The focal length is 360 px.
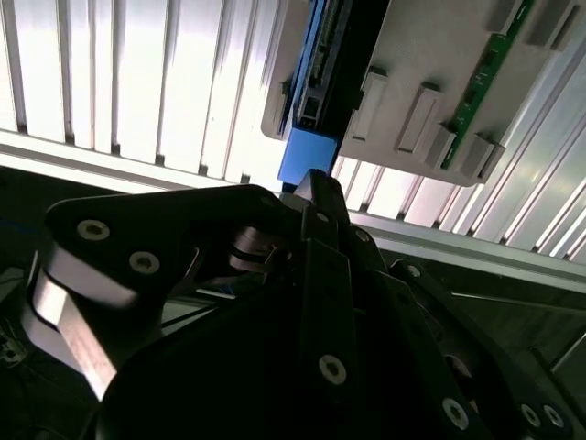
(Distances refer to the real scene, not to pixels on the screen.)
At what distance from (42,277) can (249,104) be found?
0.840 ft

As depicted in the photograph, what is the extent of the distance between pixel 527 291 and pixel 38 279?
5.172 feet

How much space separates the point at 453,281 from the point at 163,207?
1.405 meters

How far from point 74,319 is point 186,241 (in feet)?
0.093

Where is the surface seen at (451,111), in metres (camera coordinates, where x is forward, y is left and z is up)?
(0.300, -0.133, 0.089)

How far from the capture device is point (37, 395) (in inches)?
67.47

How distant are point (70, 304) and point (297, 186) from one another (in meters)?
0.116

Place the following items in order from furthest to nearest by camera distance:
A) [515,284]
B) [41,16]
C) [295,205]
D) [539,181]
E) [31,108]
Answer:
[515,284]
[539,181]
[31,108]
[41,16]
[295,205]

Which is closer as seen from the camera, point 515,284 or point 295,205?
point 295,205

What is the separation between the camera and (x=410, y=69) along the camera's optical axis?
28.2cm

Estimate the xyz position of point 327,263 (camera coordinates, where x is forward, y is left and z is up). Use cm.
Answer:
(9.2, -0.9, -1.1)

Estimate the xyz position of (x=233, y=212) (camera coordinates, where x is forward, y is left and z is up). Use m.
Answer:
(0.101, 0.017, 0.002)

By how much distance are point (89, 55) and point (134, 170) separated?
10.1 cm

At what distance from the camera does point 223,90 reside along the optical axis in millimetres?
300

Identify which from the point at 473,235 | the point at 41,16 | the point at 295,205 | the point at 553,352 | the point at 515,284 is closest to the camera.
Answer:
the point at 295,205

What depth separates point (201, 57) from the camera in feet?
0.940

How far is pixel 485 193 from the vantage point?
349 mm

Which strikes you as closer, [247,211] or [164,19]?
[247,211]

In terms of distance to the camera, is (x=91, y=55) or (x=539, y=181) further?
(x=539, y=181)

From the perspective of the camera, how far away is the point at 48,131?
316mm

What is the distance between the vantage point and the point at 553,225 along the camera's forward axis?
1.209 feet

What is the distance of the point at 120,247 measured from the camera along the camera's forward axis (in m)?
0.075

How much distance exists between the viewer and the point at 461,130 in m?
0.287
